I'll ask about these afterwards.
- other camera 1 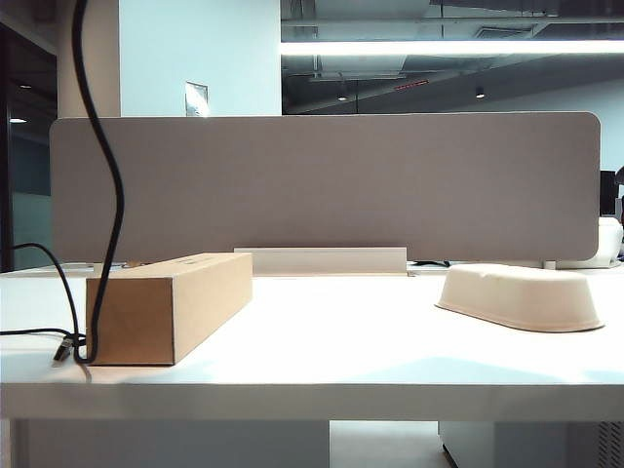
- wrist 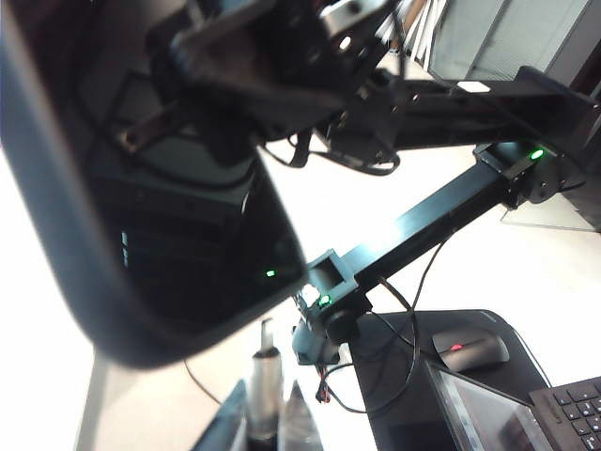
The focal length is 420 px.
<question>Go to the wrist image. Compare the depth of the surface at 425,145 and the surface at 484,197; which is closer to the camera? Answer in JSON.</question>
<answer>{"answer": "surface at 425,145"}</answer>
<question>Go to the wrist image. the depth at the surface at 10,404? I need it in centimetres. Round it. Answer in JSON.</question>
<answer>{"answer_cm": 40}</answer>
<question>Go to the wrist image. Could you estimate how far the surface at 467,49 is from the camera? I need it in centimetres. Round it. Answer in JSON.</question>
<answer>{"answer_cm": 392}</answer>
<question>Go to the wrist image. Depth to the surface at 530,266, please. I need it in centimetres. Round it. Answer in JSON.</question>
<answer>{"answer_cm": 239}</answer>
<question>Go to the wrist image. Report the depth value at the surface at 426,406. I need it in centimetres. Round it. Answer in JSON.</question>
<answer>{"answer_cm": 54}</answer>
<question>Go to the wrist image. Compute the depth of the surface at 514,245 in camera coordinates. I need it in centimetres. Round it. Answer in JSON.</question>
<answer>{"answer_cm": 253}</answer>
